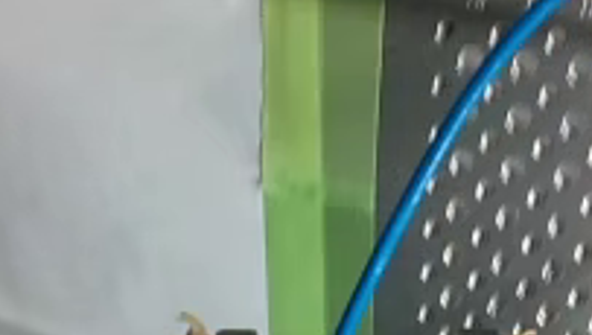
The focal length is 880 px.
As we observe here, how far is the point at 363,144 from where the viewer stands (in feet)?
1.15

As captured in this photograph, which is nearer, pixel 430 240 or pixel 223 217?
pixel 430 240

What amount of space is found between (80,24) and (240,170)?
0.09m

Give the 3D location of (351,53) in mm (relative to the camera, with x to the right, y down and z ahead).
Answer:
(21, -43, 343)

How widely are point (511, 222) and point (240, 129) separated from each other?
11.9cm

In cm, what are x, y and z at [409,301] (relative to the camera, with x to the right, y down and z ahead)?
(4.8, 5.6, 36.5)

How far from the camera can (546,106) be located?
31.9cm

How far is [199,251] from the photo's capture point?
1.317ft

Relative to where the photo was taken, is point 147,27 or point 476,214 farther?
point 147,27

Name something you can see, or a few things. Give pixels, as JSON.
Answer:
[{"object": "blue cable", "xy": [473, 88]}]

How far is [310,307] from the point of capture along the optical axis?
386mm

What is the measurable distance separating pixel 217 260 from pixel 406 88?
123mm

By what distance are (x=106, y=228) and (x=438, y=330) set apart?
0.17 m

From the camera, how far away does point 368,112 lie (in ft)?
1.14

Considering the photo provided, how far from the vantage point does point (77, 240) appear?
0.43 metres

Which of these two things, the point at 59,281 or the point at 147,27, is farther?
the point at 59,281

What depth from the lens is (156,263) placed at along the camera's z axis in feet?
1.36

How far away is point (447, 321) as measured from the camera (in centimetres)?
36.1
